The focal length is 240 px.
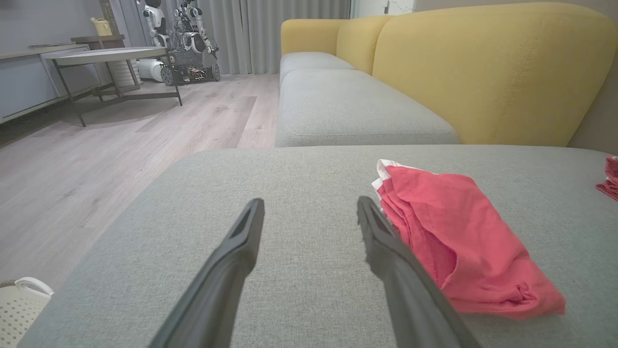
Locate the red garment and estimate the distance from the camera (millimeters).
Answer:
(458,237), 218 millimeters

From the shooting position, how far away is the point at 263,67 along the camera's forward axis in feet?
11.54

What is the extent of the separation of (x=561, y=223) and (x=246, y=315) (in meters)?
0.41

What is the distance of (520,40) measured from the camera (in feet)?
1.86

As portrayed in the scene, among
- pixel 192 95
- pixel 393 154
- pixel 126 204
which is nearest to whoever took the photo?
pixel 393 154

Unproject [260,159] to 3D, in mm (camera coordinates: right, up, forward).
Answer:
(-95, 49, 462)

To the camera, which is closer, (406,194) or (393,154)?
(406,194)

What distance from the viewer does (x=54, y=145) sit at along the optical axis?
138.5 centimetres

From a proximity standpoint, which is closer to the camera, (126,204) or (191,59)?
(126,204)

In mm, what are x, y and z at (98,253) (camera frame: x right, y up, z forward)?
(-264, -88, 285)

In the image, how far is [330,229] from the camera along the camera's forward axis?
293 millimetres

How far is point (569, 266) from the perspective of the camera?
247 mm

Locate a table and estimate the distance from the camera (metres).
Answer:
(111, 58), 1.522 metres

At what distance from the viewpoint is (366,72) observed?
5.433ft

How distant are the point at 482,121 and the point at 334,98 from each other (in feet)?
1.56

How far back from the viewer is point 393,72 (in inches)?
49.24

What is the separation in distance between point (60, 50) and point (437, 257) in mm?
2823

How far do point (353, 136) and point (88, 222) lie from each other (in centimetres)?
100.1

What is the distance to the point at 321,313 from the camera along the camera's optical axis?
21.6cm
